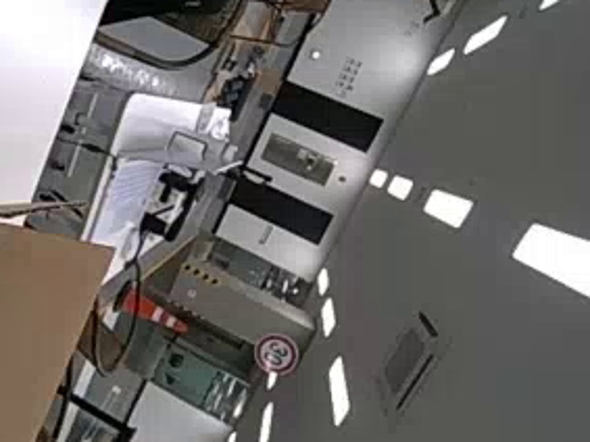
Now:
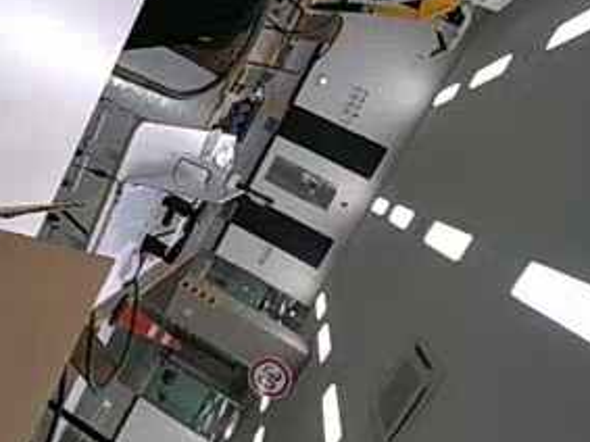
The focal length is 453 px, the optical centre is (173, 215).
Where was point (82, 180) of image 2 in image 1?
[78, 159]
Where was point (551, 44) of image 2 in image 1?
[545, 4]
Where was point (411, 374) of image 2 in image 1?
[416, 341]
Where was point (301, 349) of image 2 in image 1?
[305, 324]
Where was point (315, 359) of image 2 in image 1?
[320, 333]
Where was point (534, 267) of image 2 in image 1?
[536, 230]
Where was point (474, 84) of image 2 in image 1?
[468, 49]
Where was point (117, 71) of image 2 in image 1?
[103, 41]
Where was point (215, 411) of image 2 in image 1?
[224, 391]
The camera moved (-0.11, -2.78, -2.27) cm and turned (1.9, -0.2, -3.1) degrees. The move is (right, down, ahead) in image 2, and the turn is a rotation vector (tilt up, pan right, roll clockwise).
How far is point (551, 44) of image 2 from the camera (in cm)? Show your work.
In image 1: (545, 4)
Lens distortion: small
Without the rotation = (545, 4) rotated by (-1.9, 0.2, 3.1) degrees = (553, 42)
Disparity in x = 553 - 551 = 2 px, too small to triangulate
Depth by eye ≈ 479.8 cm
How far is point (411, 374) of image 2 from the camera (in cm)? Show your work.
In image 1: (416, 341)
Lens distortion: small
Without the rotation = (416, 341) rotated by (-1.9, 0.2, 3.1) degrees = (413, 371)
Disparity in y = 371 - 374 = -3 px, too small to triangulate
Depth by eye ≈ 387.9 cm
